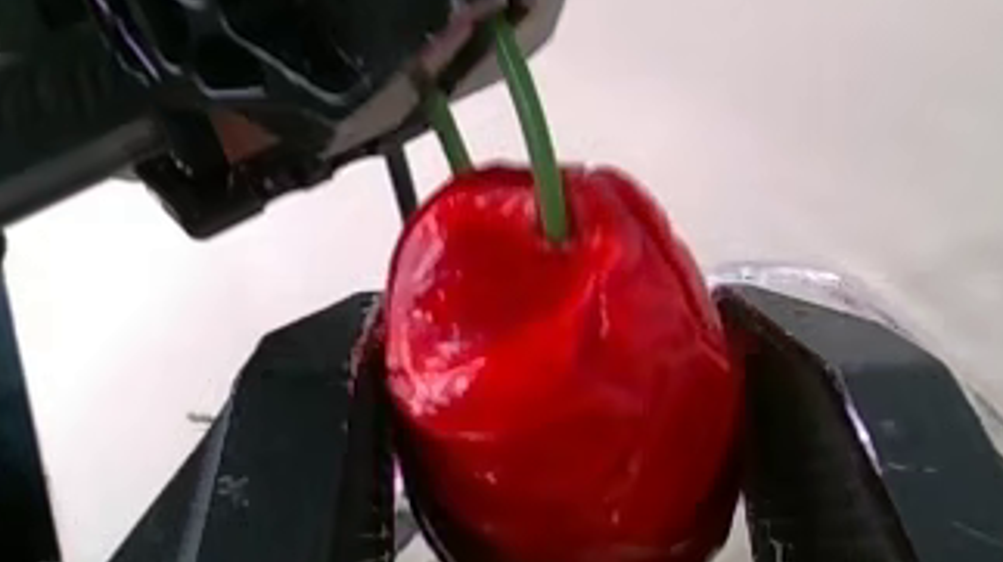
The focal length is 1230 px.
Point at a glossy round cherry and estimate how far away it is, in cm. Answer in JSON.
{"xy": [557, 417], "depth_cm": 7.7}
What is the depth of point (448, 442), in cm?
7.8
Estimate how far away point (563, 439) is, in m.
0.08
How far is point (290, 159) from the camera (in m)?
0.13
